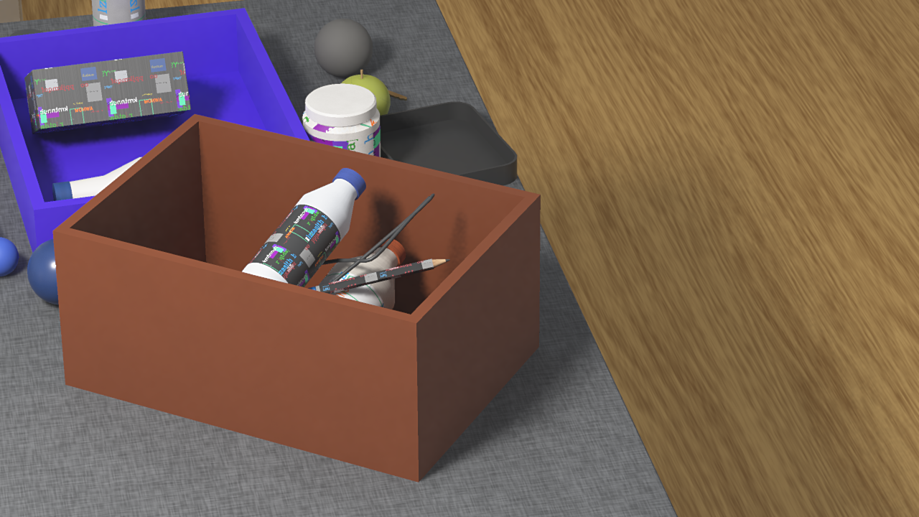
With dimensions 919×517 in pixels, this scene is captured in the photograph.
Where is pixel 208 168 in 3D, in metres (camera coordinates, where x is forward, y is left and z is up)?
(3.105, 0.251, 0.090)

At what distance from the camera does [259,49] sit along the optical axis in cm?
343.3

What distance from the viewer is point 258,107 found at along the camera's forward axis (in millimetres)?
3448

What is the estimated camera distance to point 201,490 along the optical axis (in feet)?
9.265

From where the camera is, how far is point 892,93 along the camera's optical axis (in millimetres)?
5183

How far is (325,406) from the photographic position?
111.87 inches

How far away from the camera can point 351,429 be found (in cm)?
284.1

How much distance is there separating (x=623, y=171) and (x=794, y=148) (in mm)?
289

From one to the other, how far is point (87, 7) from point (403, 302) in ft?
8.321

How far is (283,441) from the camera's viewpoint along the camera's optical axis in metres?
2.885

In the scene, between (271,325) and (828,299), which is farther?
(828,299)

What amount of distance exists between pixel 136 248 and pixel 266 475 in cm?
24.2

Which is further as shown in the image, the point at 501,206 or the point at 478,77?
the point at 478,77

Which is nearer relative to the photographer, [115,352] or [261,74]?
[115,352]

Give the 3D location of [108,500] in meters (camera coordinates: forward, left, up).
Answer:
(2.811, 0.318, -0.219)

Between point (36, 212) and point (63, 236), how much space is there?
24.2cm

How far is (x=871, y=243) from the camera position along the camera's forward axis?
475.2cm
